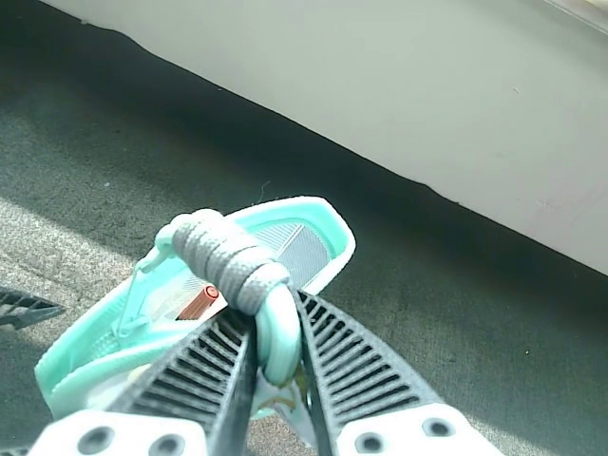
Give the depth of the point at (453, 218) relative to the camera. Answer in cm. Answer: Around 50.8 cm
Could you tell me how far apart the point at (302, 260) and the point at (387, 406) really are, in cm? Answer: Around 10.5 cm
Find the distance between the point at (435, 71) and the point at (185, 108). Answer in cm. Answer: Around 27.4 cm
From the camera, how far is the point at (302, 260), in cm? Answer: Around 18.5 cm
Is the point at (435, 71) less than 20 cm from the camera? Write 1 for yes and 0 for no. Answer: 0
